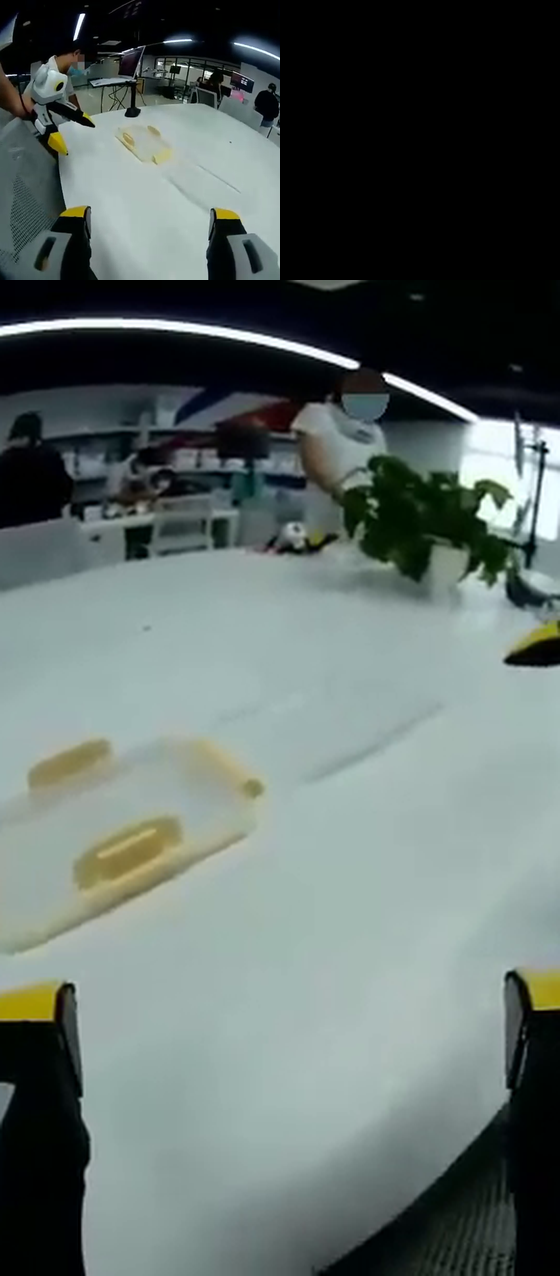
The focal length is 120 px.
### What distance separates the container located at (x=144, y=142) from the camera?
37.4 centimeters

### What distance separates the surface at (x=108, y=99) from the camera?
332.1 centimeters

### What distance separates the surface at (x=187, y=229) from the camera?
15.3 centimeters

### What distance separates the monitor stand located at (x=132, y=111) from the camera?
55.0 centimeters

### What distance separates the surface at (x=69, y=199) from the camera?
19.0 centimeters

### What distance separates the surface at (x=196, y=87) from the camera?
175.2 centimeters

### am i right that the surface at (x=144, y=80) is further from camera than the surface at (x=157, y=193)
yes

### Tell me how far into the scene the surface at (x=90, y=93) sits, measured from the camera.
396.7 centimeters

